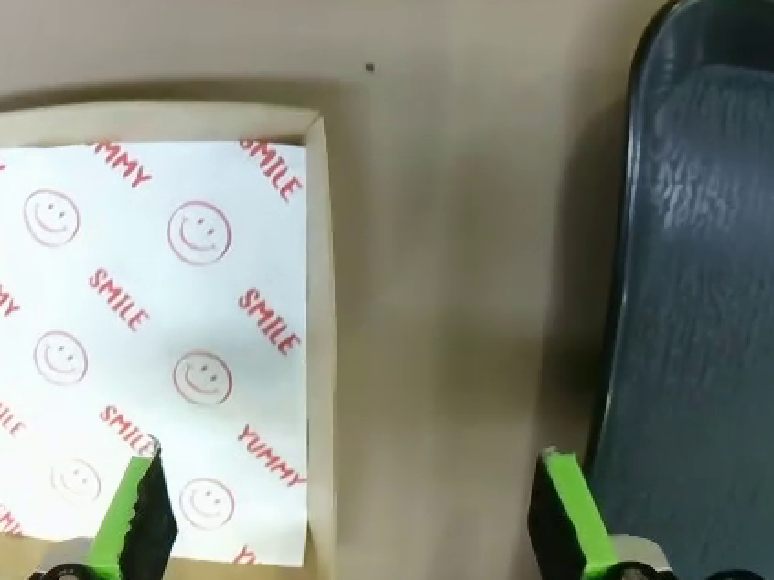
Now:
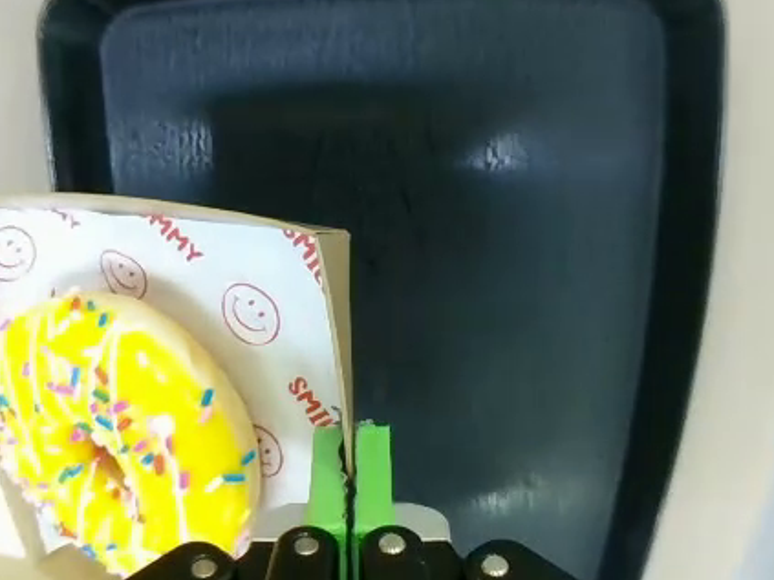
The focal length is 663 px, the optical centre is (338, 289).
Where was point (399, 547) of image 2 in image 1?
on the gripper
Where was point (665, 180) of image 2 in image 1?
out of view
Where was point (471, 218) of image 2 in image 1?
out of view
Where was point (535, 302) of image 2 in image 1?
out of view
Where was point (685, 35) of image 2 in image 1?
out of view
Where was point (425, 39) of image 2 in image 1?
out of view
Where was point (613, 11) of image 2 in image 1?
out of view
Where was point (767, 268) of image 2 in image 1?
out of view
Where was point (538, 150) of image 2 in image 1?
out of view
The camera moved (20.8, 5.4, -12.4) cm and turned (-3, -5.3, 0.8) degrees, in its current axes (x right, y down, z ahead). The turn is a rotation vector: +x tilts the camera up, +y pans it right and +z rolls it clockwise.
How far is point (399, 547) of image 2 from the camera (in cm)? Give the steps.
Same point in image 1: it moves with the camera, so can't triangulate
Estimated depth ~ 10.3 cm
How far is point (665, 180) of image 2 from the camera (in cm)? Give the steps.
Same point in image 1: out of view, so can't triangulate
Estimated depth ~ 25.6 cm
